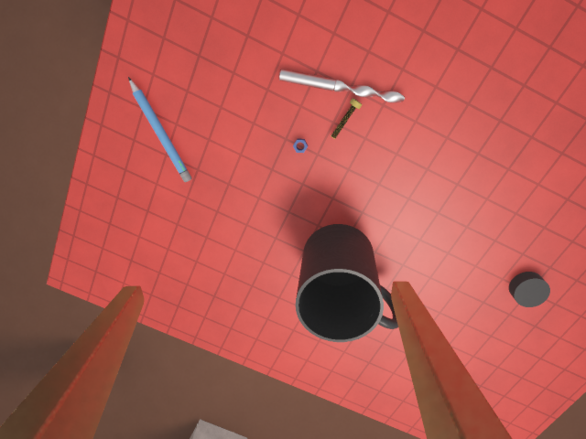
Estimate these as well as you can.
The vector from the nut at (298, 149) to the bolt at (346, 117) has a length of 5.7 centimeters.
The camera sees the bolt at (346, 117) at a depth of 37.3 centimeters.
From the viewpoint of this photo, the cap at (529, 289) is 41.6 centimeters away.
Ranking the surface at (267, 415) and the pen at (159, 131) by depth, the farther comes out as the surface at (267, 415).
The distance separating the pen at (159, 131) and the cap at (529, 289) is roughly 42.4 centimeters.
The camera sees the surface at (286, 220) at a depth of 42.9 centimeters.
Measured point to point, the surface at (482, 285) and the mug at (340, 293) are 16.2 centimeters apart.
